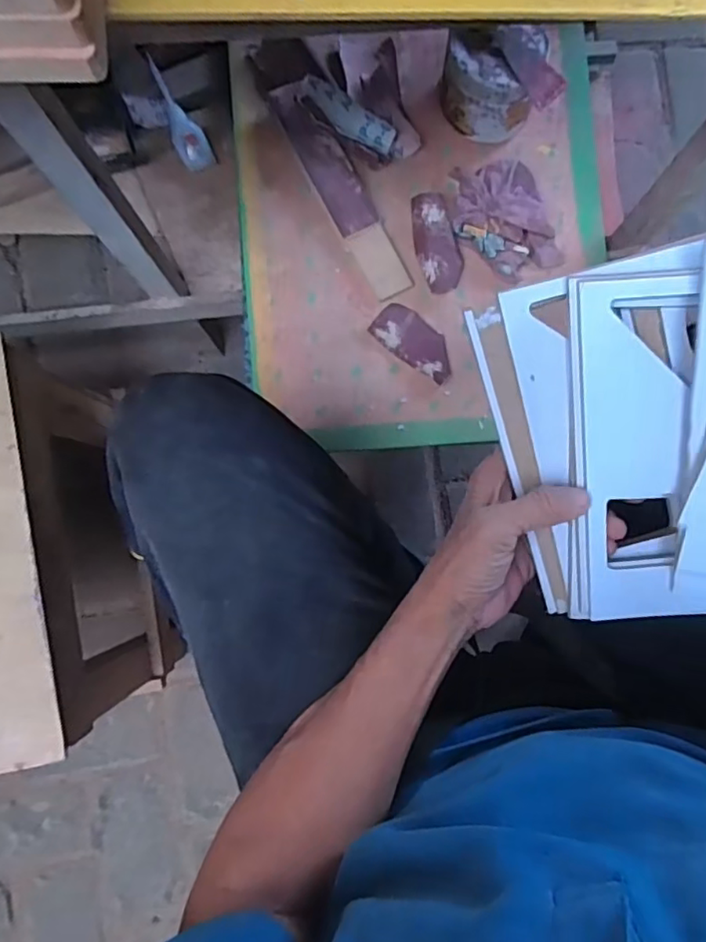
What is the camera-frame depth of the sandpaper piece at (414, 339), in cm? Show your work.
Edges: (379, 313), (451, 373)
Physical size across the line of sight ≈ 10.1 cm
Size in pixels = sqrt((451 - 379)^2 + (373 - 313)^2) = 94 px
Focal length ≈ 600 px
Depth = focal length * physical size / size in pixels = 600 * 10.1 / 94 = 64.5 cm
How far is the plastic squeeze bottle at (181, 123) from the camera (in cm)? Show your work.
Edges: (145, 53), (208, 167)
Physical size across the line of sight ≈ 14.0 cm
Size in pixels = sqrt((208 - 145)^2 + (167 - 53)^2) = 130 px
Depth = focal length * physical size / size in pixels = 600 * 14.0 / 130 = 64.6 cm
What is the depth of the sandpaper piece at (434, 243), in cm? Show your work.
Edges: (419, 194), (451, 291)
Physical size across the line of sight ≈ 10.9 cm
Size in pixels = sqrt((451 - 419)^2 + (291 - 194)^2) = 102 px
Depth = focal length * physical size / size in pixels = 600 * 10.9 / 102 = 64.1 cm
